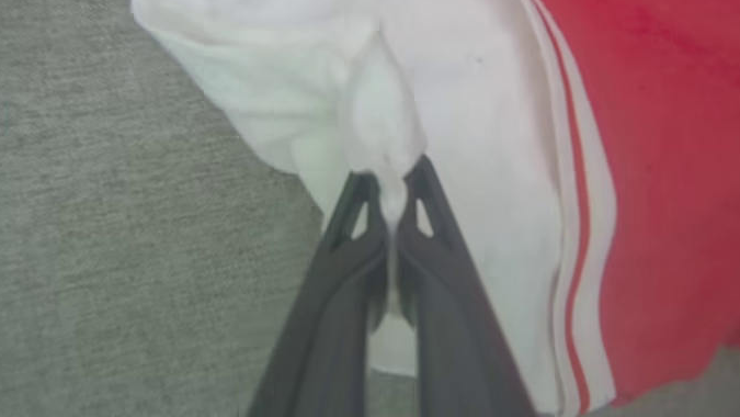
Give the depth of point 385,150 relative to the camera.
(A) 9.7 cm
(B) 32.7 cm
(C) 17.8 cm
(A)

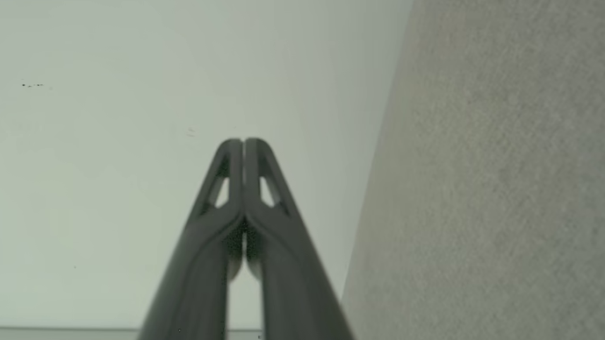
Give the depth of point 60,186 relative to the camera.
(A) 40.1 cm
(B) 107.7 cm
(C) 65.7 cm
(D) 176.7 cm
(C)

